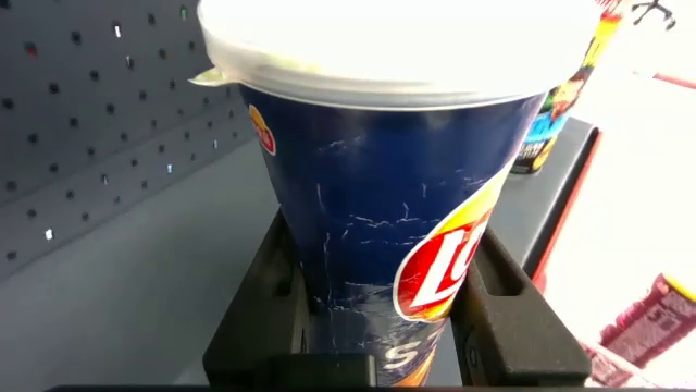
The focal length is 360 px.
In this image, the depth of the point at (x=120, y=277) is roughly 252 millimetres.
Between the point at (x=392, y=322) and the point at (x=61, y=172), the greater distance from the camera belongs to the point at (x=61, y=172).
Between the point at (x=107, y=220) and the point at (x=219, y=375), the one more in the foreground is the point at (x=219, y=375).
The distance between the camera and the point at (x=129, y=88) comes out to 258 millimetres.
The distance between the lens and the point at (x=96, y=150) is 259 millimetres.
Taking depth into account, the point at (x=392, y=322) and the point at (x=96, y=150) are 272 millimetres apart.
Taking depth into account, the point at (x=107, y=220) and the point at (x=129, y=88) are 109 millimetres apart.
